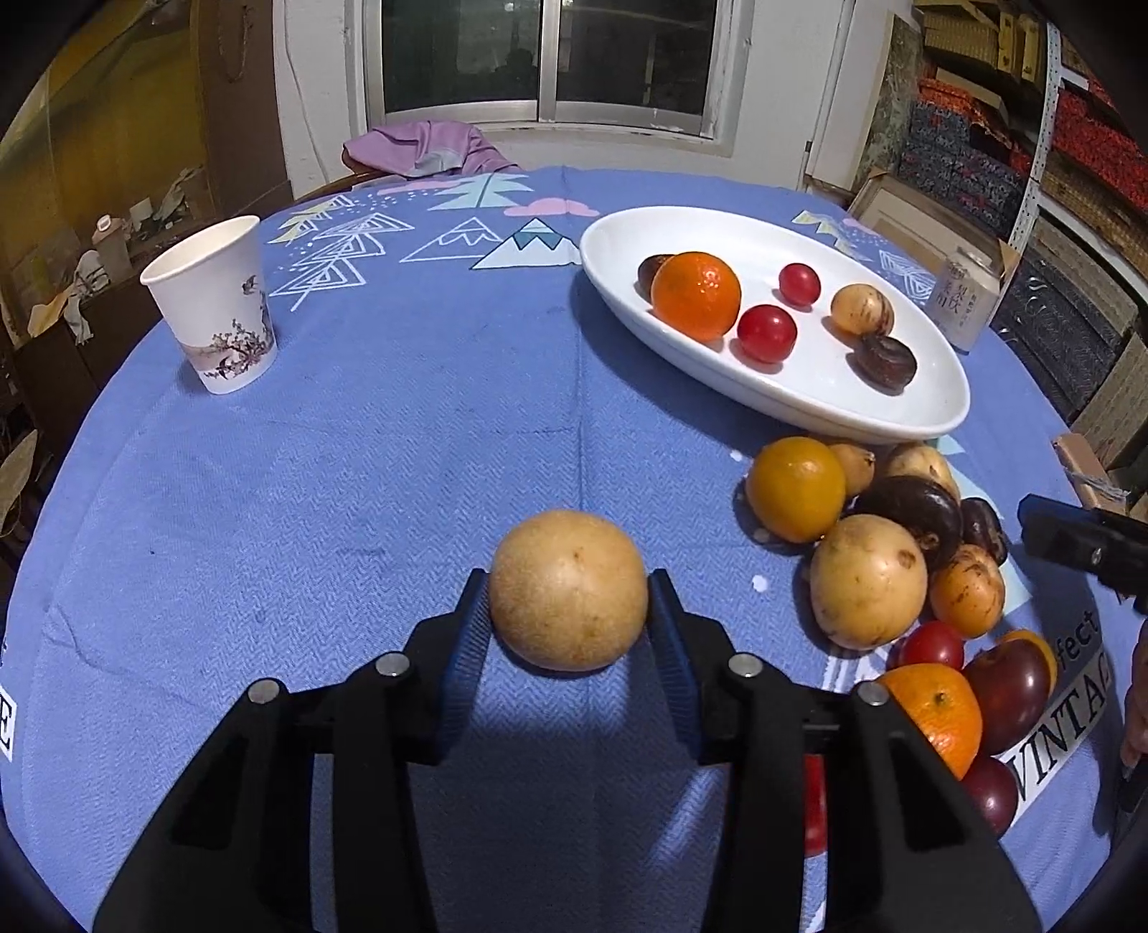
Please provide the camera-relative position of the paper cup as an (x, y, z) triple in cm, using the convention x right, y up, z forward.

-17.1, 7.3, 17.3

